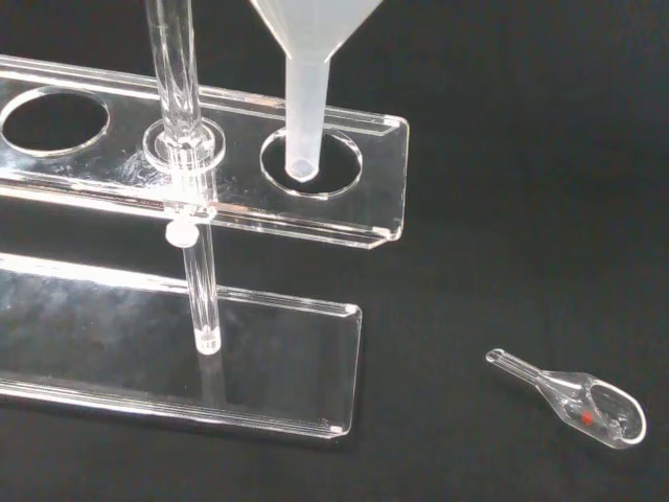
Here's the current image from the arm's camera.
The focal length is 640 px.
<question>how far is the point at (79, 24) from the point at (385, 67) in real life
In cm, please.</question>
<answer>About 30.0 cm, straight-line.</answer>
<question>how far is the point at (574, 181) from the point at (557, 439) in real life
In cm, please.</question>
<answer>About 24.8 cm, straight-line.</answer>
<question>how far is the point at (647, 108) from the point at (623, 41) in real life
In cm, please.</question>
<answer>About 9.6 cm, straight-line.</answer>
